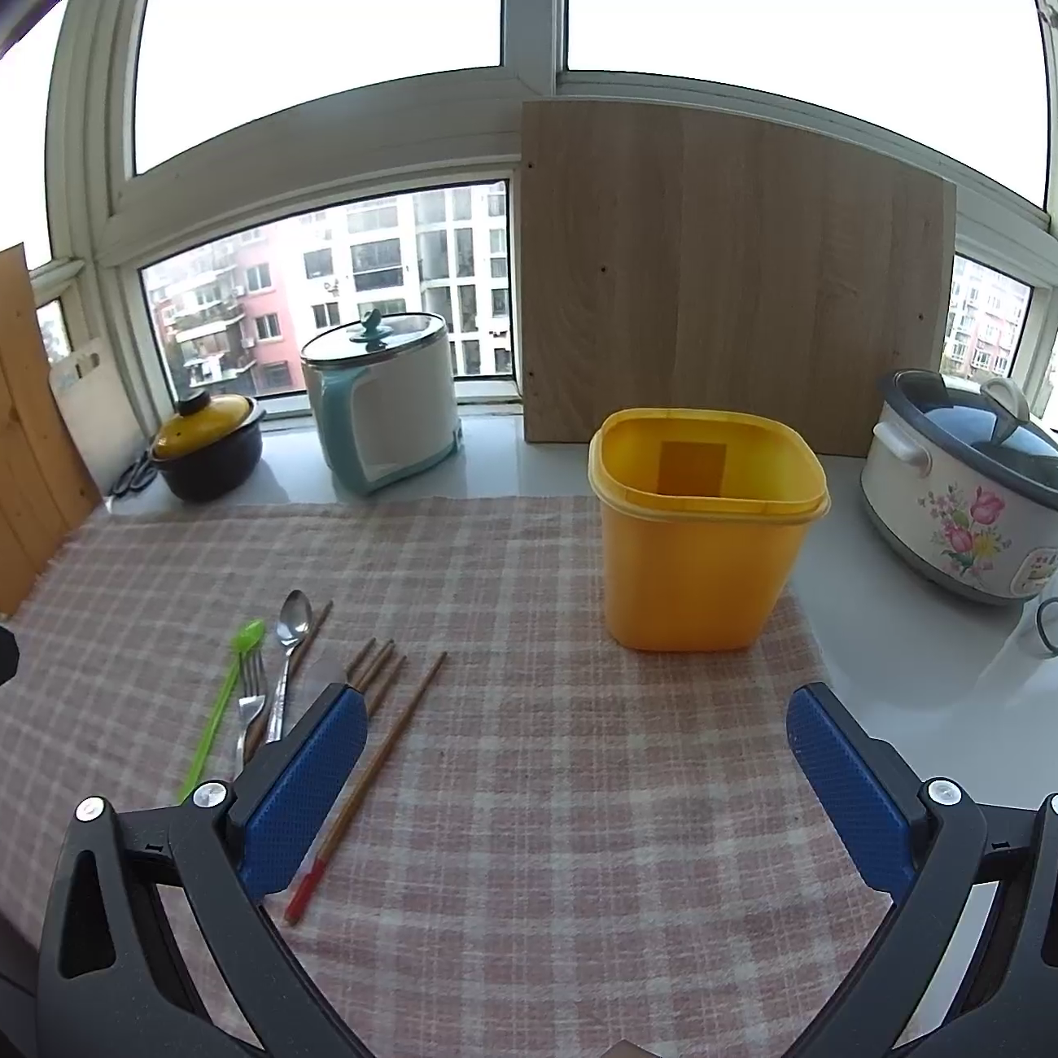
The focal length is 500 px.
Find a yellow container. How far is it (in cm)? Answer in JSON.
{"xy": [711, 501], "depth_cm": 25.6}
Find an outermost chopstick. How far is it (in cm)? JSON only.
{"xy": [345, 817], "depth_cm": 24.6}
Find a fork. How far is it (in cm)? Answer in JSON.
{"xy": [251, 703], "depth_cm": 30.2}
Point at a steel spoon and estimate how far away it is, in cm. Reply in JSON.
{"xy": [295, 615], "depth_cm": 36.3}
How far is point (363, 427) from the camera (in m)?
0.45
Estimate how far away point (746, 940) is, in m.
0.19
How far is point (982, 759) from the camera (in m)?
0.26
